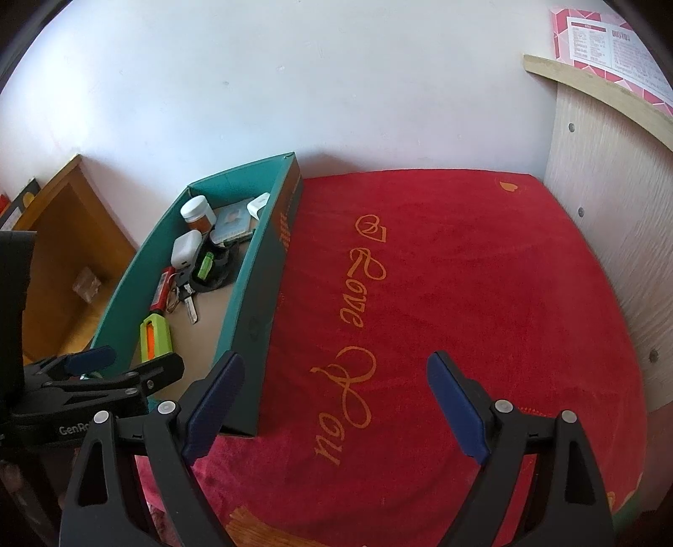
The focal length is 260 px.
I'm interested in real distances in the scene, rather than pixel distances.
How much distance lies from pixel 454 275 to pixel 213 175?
37.6 centimetres

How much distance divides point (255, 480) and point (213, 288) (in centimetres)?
20.9

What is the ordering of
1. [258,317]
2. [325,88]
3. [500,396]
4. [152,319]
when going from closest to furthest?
[500,396] → [258,317] → [152,319] → [325,88]

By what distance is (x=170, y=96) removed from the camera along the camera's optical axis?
280 millimetres

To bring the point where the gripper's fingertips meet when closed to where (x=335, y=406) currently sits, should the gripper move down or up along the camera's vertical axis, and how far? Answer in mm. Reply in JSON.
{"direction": "down", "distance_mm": 54}

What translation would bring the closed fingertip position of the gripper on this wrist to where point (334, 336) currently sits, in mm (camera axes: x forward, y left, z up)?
(90, 1, -8)

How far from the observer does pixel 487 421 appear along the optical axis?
6.0cm

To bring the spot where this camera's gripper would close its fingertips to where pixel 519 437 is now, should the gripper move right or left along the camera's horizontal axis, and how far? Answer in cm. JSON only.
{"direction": "right", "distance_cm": 5.2}

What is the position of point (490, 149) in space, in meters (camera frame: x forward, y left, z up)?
(0.303, -0.236, 0.204)

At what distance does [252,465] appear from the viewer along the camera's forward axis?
0.517 ft

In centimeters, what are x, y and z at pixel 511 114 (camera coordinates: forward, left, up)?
(25.0, -25.7, 24.7)

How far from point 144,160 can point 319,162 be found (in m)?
0.36

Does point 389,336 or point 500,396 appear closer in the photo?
point 500,396

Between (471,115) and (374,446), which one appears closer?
(374,446)

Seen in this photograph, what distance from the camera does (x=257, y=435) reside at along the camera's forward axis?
17.3 cm

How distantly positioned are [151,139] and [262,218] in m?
0.35

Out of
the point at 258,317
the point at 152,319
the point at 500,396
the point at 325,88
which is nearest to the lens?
the point at 500,396

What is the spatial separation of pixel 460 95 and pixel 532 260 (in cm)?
23.9

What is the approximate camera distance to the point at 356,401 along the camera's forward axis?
180mm

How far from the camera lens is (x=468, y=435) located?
65 millimetres

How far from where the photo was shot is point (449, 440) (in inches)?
5.72

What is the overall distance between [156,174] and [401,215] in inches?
18.51

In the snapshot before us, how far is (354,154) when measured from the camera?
1.167 ft

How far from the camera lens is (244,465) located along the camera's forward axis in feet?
0.52

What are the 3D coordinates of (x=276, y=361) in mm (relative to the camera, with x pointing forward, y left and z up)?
(214, 49, -66)

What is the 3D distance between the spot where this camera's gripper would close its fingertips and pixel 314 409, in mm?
80
